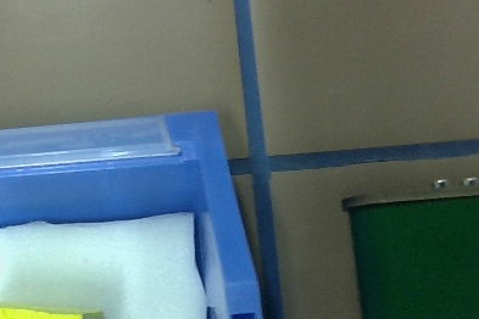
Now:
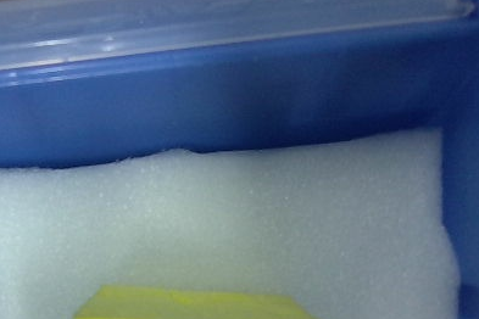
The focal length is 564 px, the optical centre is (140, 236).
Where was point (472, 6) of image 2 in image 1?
[179, 149]
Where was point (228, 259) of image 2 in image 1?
[67, 287]
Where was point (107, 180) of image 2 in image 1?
out of view
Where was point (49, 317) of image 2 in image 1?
out of view
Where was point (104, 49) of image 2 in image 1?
out of view
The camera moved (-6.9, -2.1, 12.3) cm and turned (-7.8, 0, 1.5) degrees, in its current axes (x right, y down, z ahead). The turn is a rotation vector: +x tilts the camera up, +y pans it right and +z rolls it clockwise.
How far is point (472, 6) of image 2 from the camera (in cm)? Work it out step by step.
Match in image 1: (179, 149)
Lens distortion: small
Without the rotation = (179, 149) rotated by (7.8, 0, -1.5) degrees = (177, 67)
Shift in x = 177 − 472 = -295 px
Pixels from centre = 177 − 140 = 37 px
Depth = (focal length × move right − pixels from centre × move ahead) / shift = (564 × (-6.9) − 37 × 12.3) / (-295) = (-3891.6 − 455.1) / (-295) = -4346.7 / (-295) = 14.7 cm
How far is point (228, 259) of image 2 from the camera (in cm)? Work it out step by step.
Match in image 1: (67, 287)
Lens distortion: small
Without the rotation = (67, 287) rotated by (7.8, 0, -1.5) degrees = (68, 212)
Shift in x = 68 − 228 = -160 px
Pixels from centre = 68 − 140 = -72 px
Depth = (focal length × move right − pixels from centre × move ahead) / shift = (564 × (-6.9) − (-72) × 12.3) / (-160) = (-3891.6 − (-885.6)) / (-160) = -3006 / (-160) = 18.8 cm
